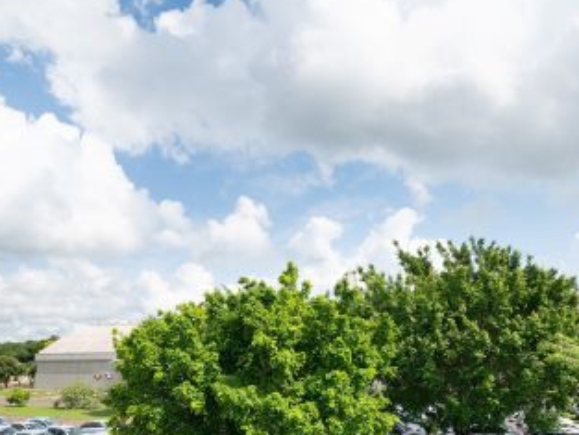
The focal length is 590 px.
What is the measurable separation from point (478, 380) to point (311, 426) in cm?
1085

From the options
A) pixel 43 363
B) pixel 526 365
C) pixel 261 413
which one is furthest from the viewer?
pixel 43 363

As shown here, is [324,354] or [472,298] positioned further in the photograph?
[472,298]

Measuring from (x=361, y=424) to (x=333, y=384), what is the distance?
63.2 inches

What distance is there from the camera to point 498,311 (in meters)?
24.0

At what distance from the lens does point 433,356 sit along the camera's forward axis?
23887mm

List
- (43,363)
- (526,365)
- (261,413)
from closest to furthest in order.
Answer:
(261,413), (526,365), (43,363)

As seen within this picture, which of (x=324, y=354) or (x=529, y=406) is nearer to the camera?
(x=324, y=354)

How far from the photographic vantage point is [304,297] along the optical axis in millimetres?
19057

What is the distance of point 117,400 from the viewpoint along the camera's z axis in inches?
727

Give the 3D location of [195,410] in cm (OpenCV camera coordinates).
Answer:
(-267, 549, 1613)

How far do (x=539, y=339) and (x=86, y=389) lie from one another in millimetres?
45700

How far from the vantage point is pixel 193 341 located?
1723 cm

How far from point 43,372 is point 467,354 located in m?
64.0

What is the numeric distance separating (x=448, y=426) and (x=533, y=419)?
16.4 feet

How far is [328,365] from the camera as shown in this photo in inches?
674

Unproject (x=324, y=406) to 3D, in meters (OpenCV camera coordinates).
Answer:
(0.99, 5.42, 16.33)

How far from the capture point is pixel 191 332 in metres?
17.4

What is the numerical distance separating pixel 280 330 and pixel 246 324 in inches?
48.4

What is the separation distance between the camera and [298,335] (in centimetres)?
1716

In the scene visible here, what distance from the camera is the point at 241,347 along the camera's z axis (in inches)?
712

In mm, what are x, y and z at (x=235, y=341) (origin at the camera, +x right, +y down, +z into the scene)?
(-1703, 3973, 18205)

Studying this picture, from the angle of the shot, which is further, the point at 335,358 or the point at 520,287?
the point at 520,287
